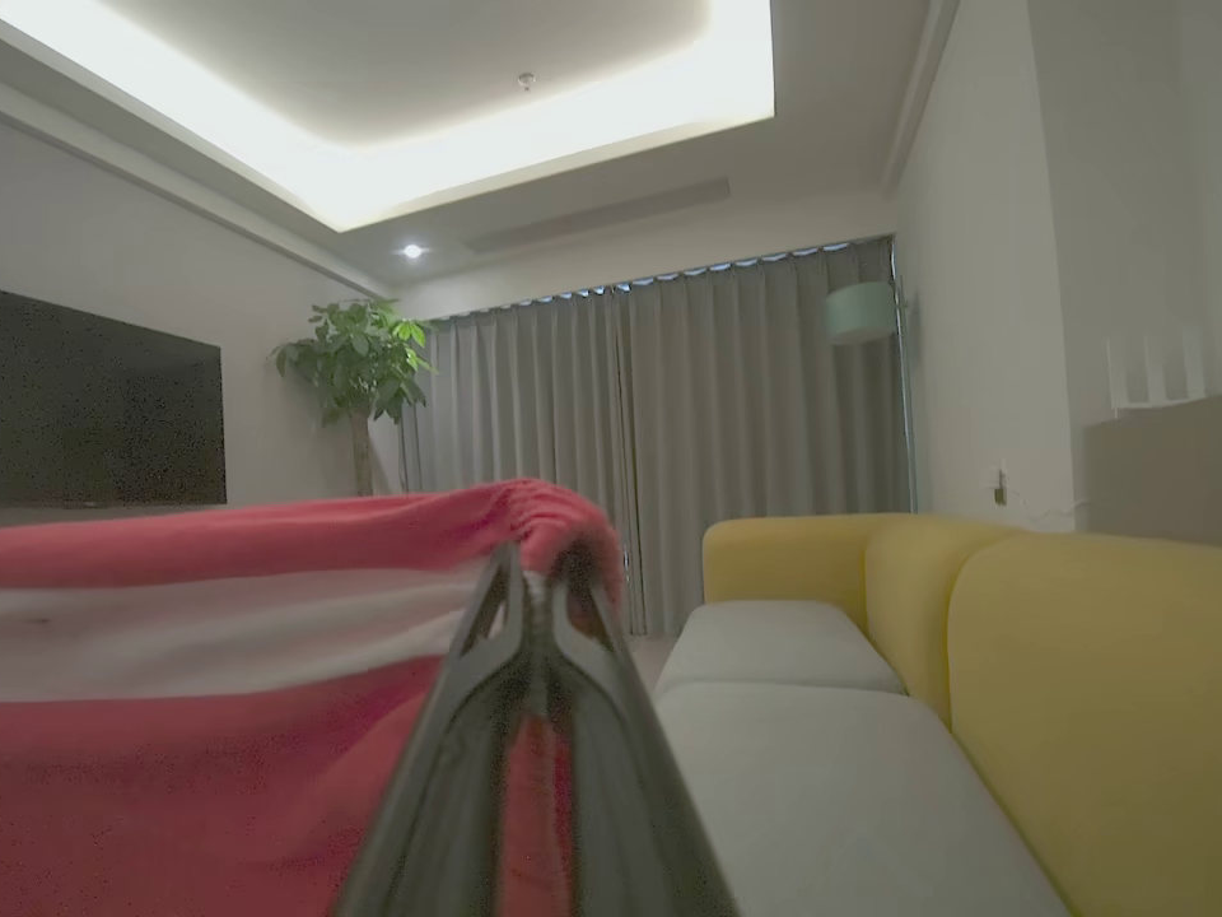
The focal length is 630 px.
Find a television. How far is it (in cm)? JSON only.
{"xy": [47, 403], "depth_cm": 208.7}
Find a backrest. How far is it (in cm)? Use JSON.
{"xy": [1150, 651], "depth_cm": 54.6}
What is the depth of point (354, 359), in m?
3.247
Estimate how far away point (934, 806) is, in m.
0.794
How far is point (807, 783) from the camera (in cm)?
86.9
